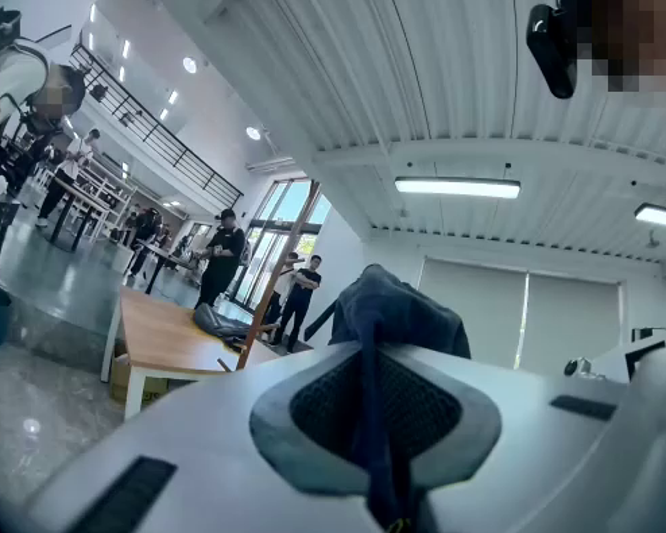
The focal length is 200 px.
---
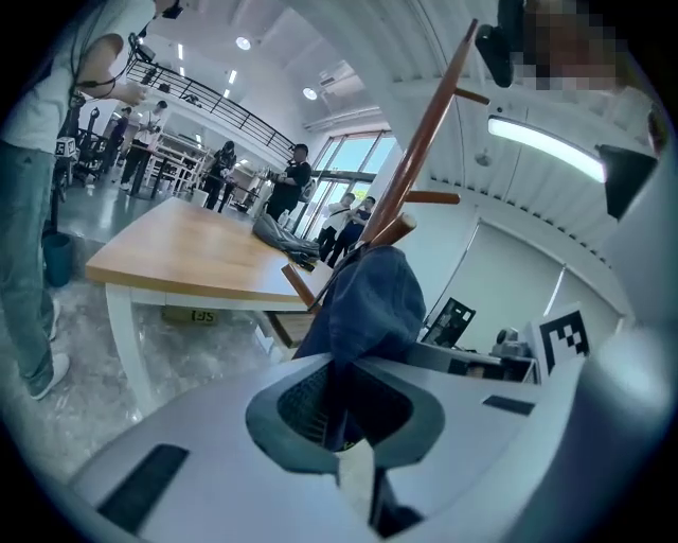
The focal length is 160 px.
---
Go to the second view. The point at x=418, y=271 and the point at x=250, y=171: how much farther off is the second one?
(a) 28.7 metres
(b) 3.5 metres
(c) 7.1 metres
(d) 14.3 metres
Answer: (b) 3.5 metres
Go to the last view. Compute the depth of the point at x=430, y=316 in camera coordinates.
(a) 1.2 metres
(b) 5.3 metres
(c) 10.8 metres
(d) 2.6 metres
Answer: (d) 2.6 metres
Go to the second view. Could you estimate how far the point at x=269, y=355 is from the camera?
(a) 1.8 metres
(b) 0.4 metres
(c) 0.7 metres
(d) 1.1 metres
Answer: (d) 1.1 metres
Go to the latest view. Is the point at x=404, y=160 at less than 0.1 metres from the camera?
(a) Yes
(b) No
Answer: (b) No
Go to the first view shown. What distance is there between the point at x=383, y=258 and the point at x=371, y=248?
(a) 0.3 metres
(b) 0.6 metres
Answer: (a) 0.3 metres
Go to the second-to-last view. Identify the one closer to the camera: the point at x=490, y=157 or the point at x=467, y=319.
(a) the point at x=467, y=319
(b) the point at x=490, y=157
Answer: (b) the point at x=490, y=157
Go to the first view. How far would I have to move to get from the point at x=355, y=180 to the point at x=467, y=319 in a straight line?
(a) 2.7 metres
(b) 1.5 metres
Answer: (a) 2.7 metres
